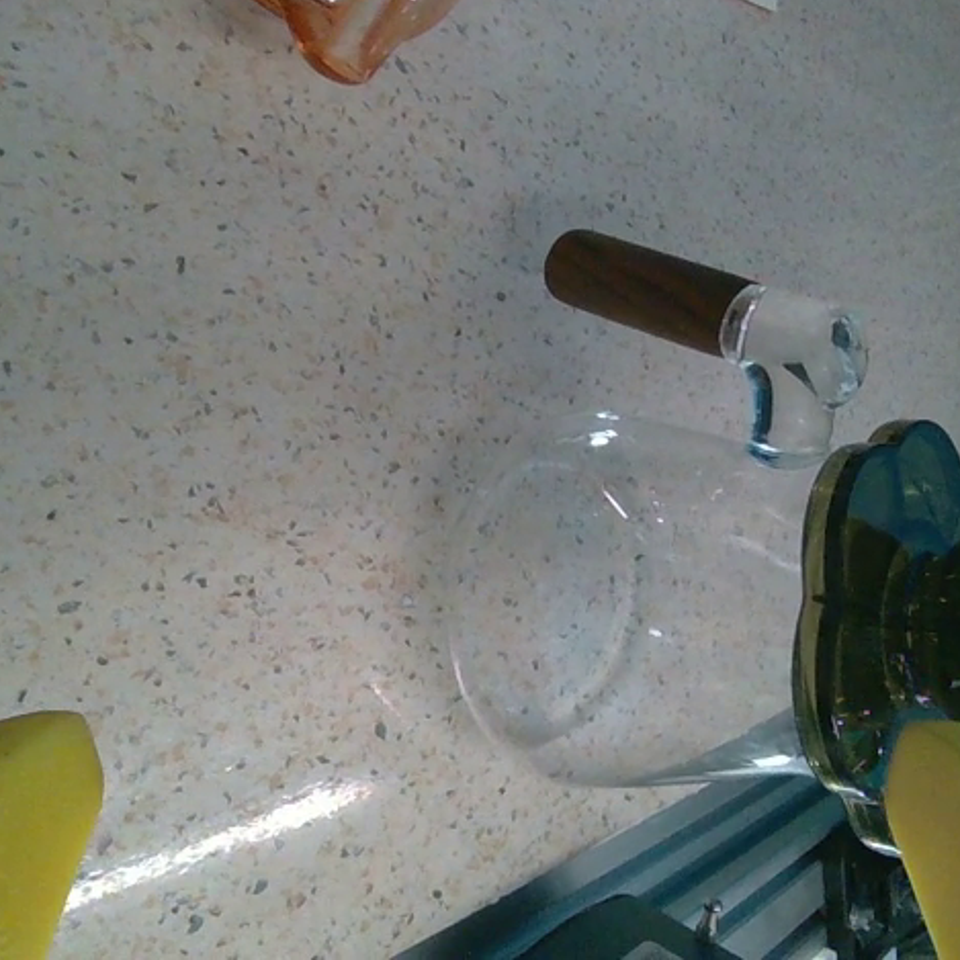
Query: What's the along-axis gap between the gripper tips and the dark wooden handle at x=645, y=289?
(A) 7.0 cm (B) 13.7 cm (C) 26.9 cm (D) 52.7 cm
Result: B
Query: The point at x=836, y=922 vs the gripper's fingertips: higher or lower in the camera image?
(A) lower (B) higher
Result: A
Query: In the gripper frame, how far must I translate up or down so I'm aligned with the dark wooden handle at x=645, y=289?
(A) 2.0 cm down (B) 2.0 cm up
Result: B
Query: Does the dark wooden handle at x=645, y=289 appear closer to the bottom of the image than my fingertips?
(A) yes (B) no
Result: B
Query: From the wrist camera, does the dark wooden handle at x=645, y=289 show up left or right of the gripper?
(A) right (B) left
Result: A
